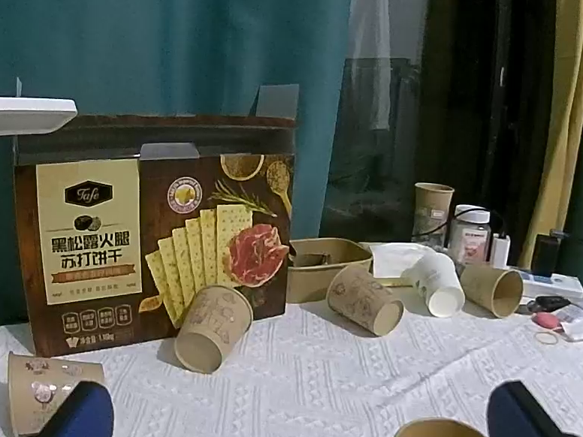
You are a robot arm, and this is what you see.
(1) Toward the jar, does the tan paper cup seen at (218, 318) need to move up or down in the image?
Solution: up
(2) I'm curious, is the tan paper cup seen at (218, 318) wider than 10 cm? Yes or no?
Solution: No
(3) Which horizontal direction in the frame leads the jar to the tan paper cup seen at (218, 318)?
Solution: left
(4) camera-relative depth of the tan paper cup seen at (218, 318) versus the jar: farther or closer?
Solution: closer
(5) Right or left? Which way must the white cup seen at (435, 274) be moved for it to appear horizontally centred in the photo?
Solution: left
